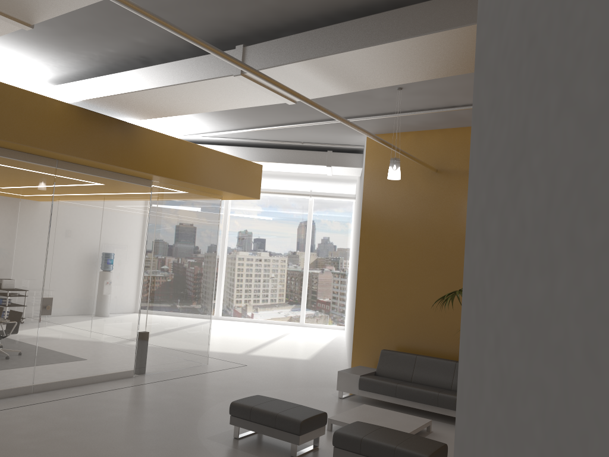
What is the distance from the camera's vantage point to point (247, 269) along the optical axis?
17749 mm

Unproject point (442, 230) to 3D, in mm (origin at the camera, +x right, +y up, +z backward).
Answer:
(2280, -34, -8698)

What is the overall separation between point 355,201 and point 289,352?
4.56 m

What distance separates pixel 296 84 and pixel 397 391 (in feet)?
15.2

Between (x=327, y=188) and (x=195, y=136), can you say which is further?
(x=327, y=188)

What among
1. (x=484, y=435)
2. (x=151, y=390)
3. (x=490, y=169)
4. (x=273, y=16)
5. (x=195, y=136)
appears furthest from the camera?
(x=195, y=136)

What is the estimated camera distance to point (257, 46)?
5489 millimetres

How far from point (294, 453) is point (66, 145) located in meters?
4.91

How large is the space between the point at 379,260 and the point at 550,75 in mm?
8437

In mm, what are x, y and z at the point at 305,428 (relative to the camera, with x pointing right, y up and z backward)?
(16, -2135, -5645)

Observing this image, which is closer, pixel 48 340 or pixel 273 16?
pixel 273 16

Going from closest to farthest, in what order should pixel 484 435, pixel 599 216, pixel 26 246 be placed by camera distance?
pixel 599 216 → pixel 484 435 → pixel 26 246

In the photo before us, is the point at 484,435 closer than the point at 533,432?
No

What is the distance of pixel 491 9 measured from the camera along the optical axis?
1358 mm

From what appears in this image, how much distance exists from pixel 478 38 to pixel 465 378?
36.6 inches

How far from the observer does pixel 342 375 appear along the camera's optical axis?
830cm

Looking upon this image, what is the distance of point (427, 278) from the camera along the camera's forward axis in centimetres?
877

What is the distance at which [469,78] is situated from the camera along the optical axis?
652cm

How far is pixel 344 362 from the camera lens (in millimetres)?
11535

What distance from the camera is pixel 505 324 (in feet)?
3.52

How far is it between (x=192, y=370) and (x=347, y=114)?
5.28 m

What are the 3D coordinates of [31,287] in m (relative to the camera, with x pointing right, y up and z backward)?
(-3.76, -0.82, -7.27)

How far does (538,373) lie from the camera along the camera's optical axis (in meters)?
0.88
